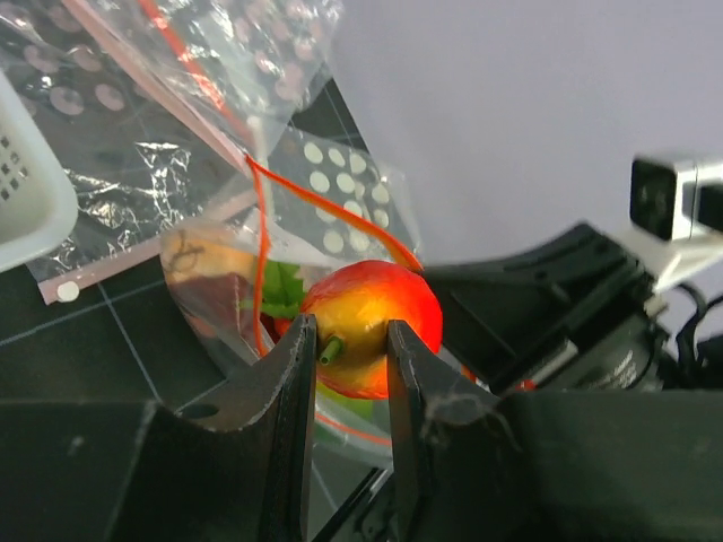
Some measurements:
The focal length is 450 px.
The camera depth at the point at (495, 151) is 655 mm.
The distance from the camera to the point at (435, 165) is 715 mm.
The point at (127, 52) sits 405 mm from the camera.
